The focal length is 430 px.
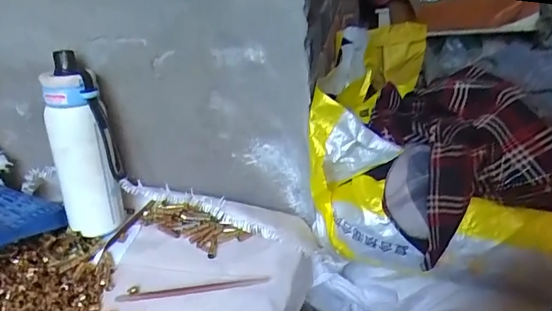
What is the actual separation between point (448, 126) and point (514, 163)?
87 millimetres

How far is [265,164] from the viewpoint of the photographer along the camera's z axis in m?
0.589

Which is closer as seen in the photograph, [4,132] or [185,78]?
[185,78]

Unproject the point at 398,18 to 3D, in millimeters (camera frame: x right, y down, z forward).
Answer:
(642, -721, 2283)

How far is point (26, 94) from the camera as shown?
1.878 ft

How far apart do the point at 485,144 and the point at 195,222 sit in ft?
1.260

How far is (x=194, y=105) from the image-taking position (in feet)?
1.788

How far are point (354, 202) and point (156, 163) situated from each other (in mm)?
278

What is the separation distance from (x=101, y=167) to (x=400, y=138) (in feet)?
1.258

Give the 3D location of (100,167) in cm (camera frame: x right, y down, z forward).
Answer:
(-22.0, 1.5, 54.4)

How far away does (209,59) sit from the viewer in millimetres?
481

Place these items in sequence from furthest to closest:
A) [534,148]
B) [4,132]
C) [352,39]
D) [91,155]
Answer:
[352,39], [4,132], [91,155], [534,148]

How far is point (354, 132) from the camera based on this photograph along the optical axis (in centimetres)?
53.9

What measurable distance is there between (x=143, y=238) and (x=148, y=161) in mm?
106

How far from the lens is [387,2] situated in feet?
6.891

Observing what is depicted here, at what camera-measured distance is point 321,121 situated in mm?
548

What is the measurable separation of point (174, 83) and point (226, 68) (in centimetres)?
6.7

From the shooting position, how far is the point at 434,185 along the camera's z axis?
50.9cm

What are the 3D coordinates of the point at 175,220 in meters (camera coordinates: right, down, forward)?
(-0.141, 0.091, 0.609)

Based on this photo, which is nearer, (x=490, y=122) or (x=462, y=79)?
(x=490, y=122)

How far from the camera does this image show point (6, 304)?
1.424 ft

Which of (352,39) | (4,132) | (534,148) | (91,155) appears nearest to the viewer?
(534,148)

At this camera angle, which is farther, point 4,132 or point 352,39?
point 352,39
